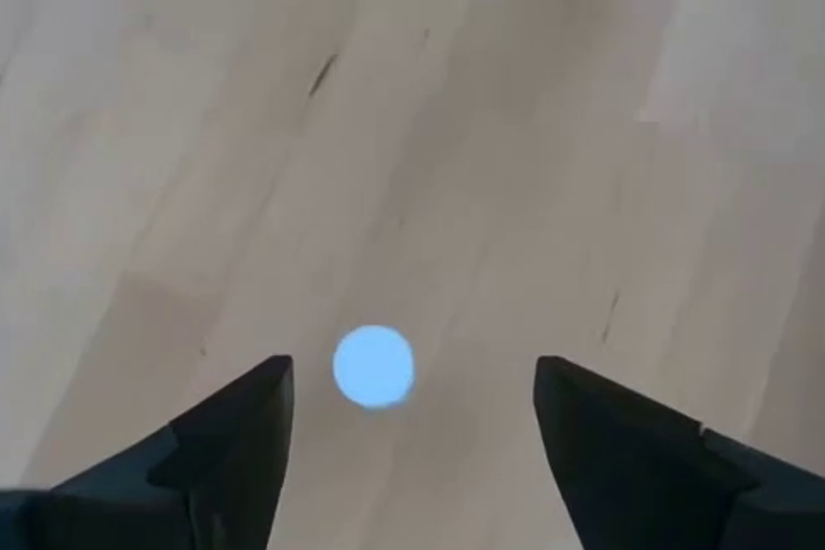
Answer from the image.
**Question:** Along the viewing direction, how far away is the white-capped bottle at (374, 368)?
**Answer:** 17.7 centimetres

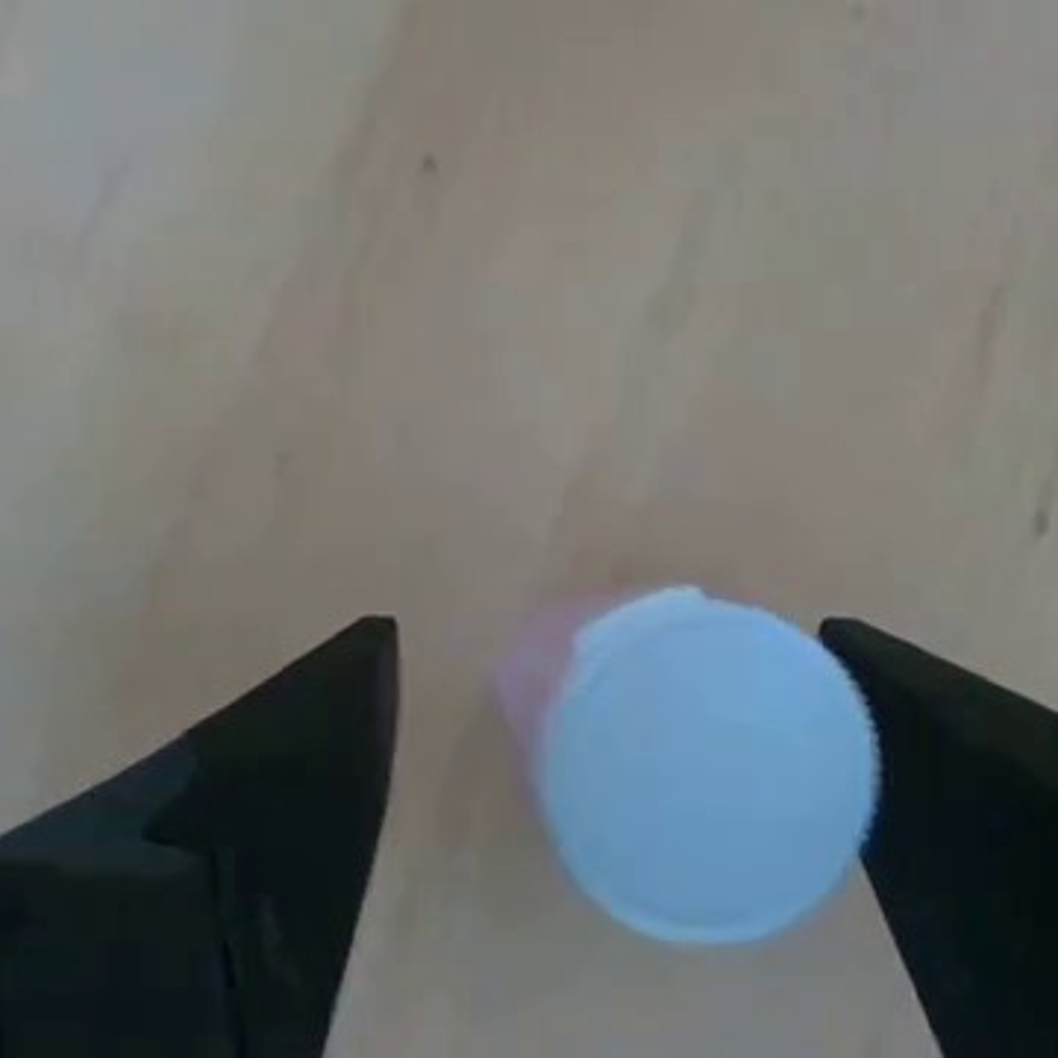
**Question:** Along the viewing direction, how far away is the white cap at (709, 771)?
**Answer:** 7.1 centimetres

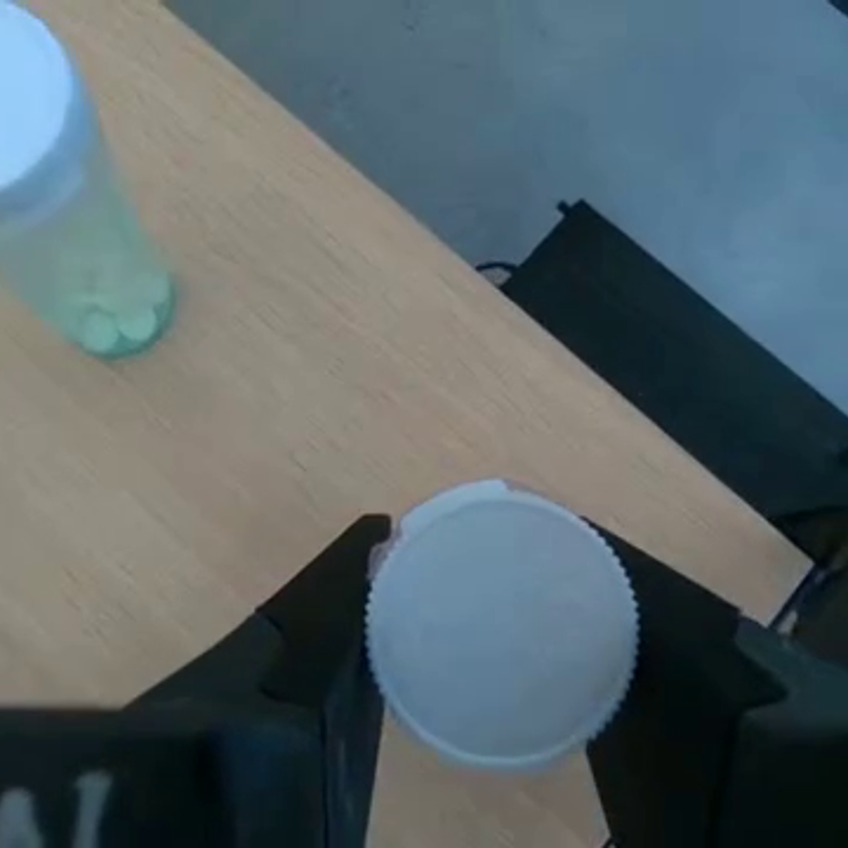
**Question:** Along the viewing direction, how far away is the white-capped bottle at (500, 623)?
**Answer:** 7.4 centimetres

